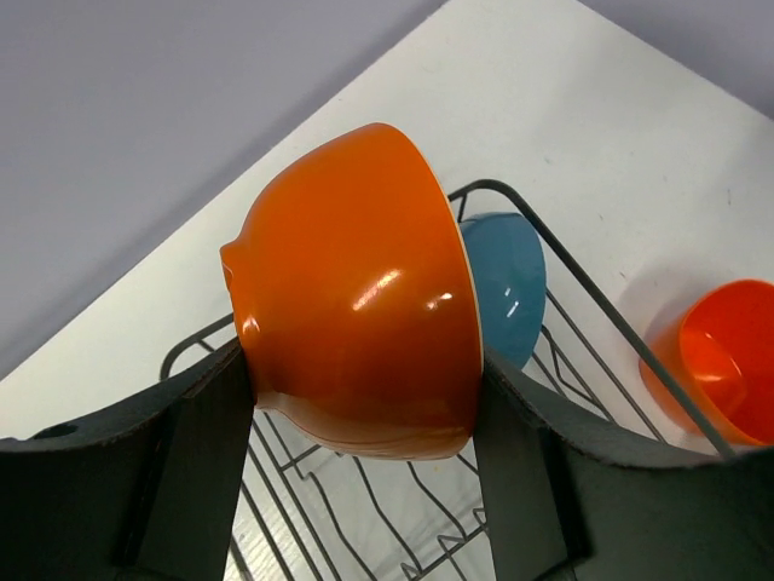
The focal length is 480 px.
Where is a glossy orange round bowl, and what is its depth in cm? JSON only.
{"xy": [351, 283], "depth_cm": 11.3}
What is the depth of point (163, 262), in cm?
40.4
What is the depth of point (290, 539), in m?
0.34
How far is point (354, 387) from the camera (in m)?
0.12
